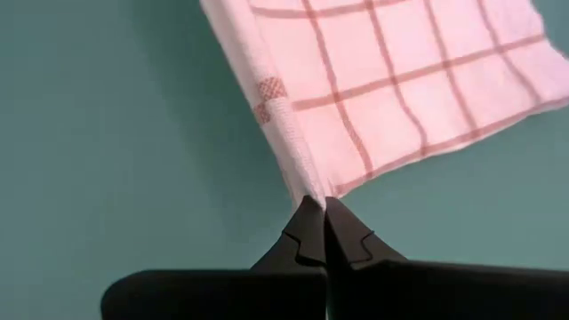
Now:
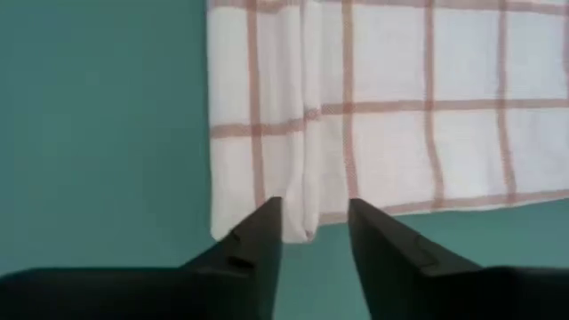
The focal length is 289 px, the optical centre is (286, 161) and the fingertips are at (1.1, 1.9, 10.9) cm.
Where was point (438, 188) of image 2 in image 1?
[423, 139]
